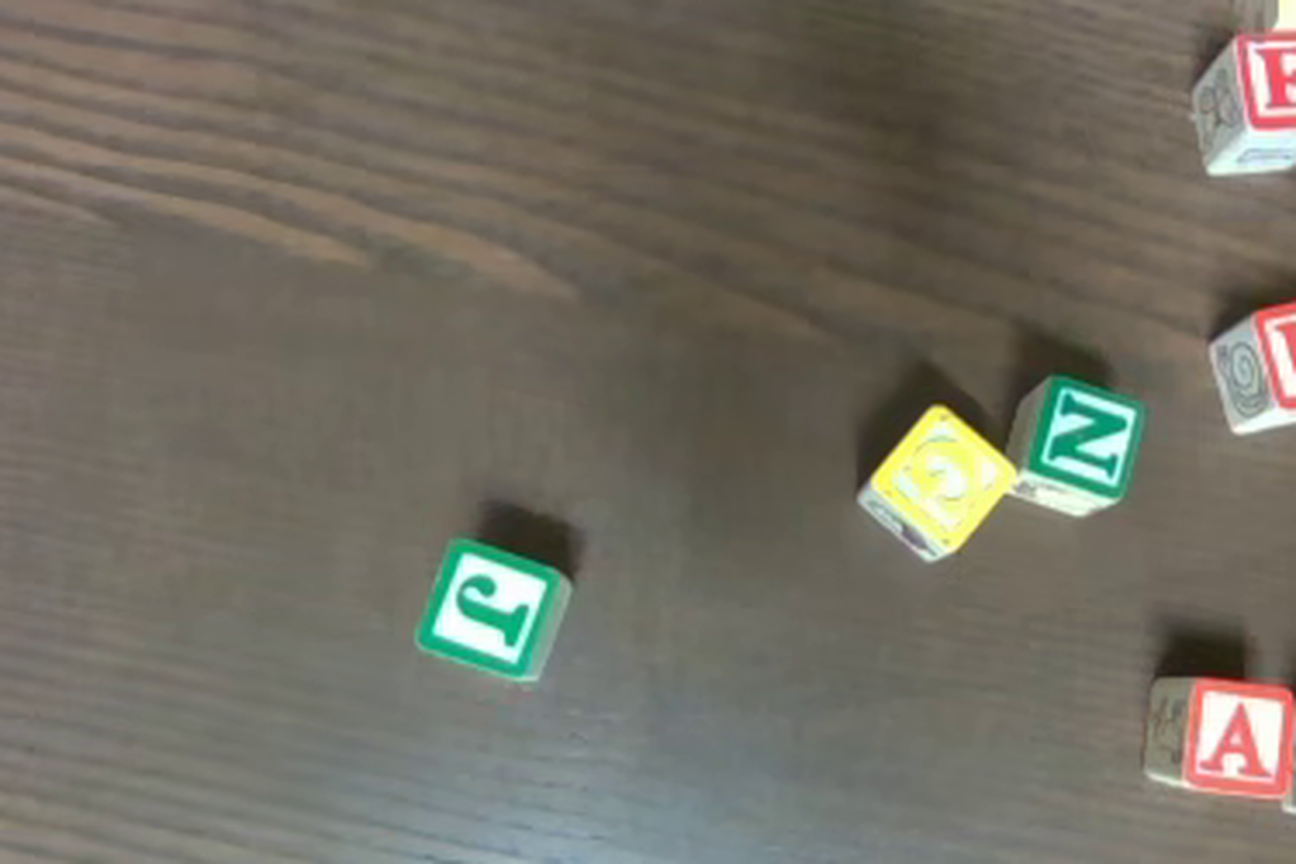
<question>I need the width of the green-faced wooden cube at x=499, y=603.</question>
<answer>That'd be about 33 millimetres.</answer>
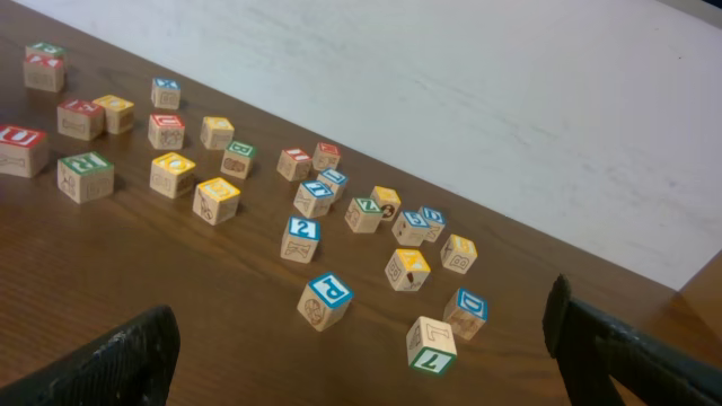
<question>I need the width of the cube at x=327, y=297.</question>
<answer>That'd be about 41 millimetres.</answer>
